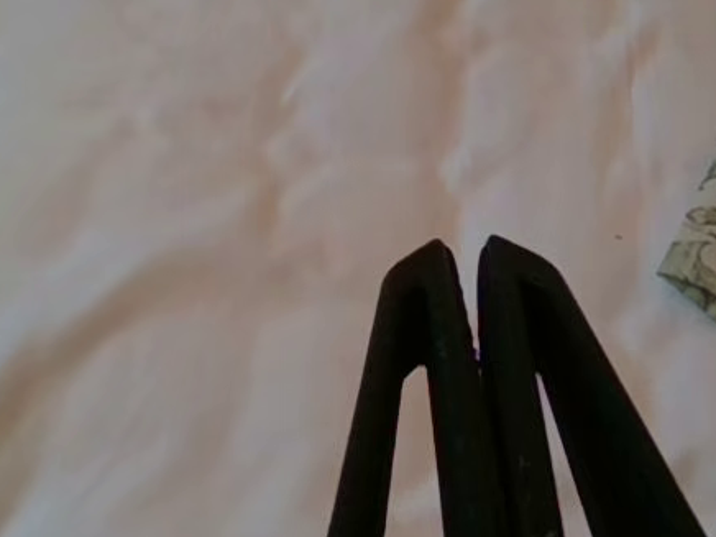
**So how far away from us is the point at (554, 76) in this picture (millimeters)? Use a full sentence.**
The distance from the camera to the point at (554, 76) is 419 millimeters.

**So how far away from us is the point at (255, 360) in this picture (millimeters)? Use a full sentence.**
The distance from the camera to the point at (255, 360) is 335 millimeters.

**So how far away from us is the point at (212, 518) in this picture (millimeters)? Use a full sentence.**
The distance from the camera to the point at (212, 518) is 303 millimeters.

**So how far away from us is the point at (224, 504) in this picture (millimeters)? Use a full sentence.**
The distance from the camera to the point at (224, 504) is 306 millimeters.

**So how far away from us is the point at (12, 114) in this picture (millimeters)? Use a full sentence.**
The distance from the camera to the point at (12, 114) is 390 millimeters.

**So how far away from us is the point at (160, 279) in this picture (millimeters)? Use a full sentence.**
The distance from the camera to the point at (160, 279) is 350 millimeters.

